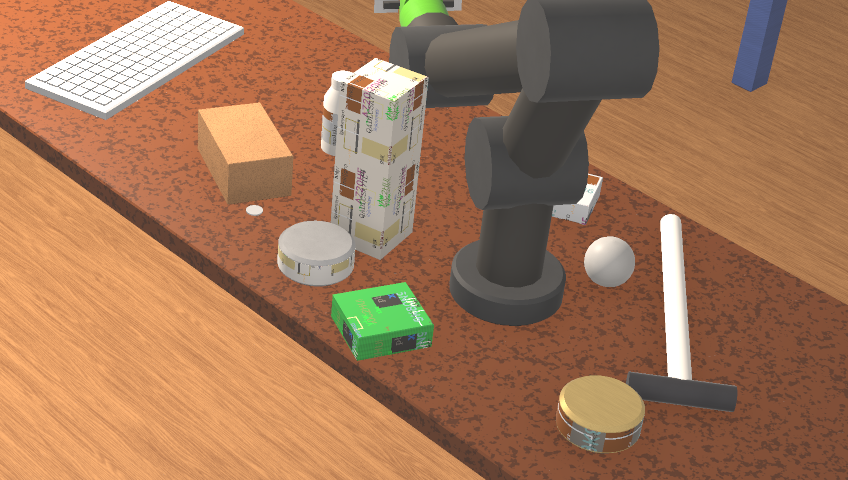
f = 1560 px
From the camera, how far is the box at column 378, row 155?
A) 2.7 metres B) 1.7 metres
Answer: B) 1.7 metres
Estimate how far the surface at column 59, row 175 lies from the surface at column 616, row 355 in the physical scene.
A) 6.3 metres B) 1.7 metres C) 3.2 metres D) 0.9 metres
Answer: B) 1.7 metres
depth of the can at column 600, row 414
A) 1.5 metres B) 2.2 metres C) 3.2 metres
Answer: A) 1.5 metres
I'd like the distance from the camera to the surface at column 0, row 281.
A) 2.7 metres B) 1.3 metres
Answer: A) 2.7 metres
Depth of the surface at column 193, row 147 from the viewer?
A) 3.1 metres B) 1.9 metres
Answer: B) 1.9 metres
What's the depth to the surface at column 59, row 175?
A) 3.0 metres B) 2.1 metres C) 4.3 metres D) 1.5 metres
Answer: A) 3.0 metres
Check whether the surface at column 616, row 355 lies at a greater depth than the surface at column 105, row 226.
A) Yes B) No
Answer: B) No
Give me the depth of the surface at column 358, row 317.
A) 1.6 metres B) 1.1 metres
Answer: A) 1.6 metres
